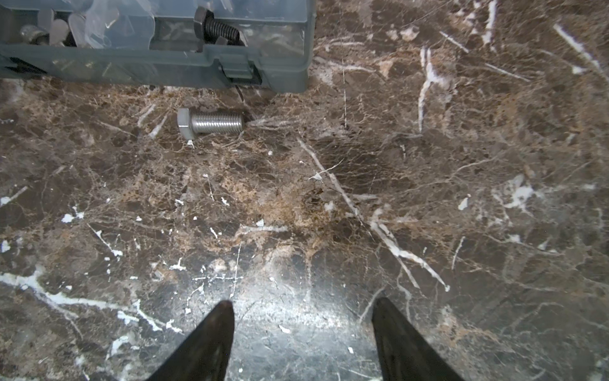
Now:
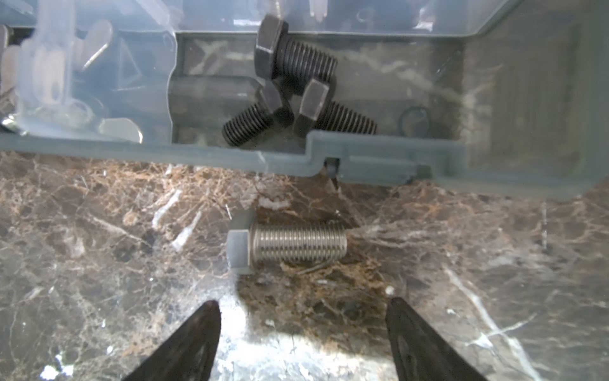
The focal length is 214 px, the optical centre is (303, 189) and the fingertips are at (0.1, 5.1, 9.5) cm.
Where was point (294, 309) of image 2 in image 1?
[219, 167]
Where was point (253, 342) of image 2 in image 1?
[195, 187]
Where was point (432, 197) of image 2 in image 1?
[291, 103]
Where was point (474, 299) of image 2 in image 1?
[312, 155]
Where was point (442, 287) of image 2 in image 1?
[297, 149]
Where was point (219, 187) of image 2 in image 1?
[178, 101]
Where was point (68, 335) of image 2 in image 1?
[81, 193]
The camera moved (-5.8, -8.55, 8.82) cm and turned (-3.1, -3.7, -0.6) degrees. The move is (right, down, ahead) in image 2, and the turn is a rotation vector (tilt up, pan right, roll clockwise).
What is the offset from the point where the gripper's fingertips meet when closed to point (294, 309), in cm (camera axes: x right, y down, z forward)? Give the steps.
Same point in image 1: (219, 167)
Lens distortion: small
Without the rotation = (219, 167) rotated by (3.1, 3.7, 0.6) degrees = (234, 155)
Disparity in y = 155 - 309 = -154 px
Pixels from centre = 155 - 189 = -34 px
Depth = (focal length * move down - pixels from centre * move ahead) / disparity = (214 * (-8.55) - (-34) * 8.82) / (-154) = (-1829.7 - (-299.88)) / (-154) = -1529.82 / (-154) = 9.9 cm
Right of the camera ≈ -0.4 cm
Down from the camera ≈ 5.2 cm
From the fingertips = (right, down, depth) - fingertips = (-0.4, 5.2, 9.9) - (0.1, 5.1, 9.5) = (-0.5, 0.1, 0.4) cm
Between the fingers? yes
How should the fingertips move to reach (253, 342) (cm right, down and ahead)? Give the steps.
Same point in image 1: (195, 187)
Lens distortion: small
Without the rotation = (195, 187) rotated by (3.1, 3.7, 0.6) degrees = (212, 175)
Disparity in y = 175 - 342 = -167 px
Pixels from centre = 175 - 189 = -14 px
Depth = (focal length * move down - pixels from centre * move ahead) / disparity = (214 * (-8.55) - (-14) * 8.82) / (-167) = (-1829.7 - (-123.48)) / (-167) = -1706.22 / (-167) = 10.2 cm
Right of the camera ≈ -2.4 cm
Down from the camera ≈ 6.8 cm
From the fingertips = (right, down, depth) - fingertips = (-2.4, 6.8, 10.2) - (0.1, 5.1, 9.5) = (-2.5, 1.7, 0.7) cm
Between the fingers? no
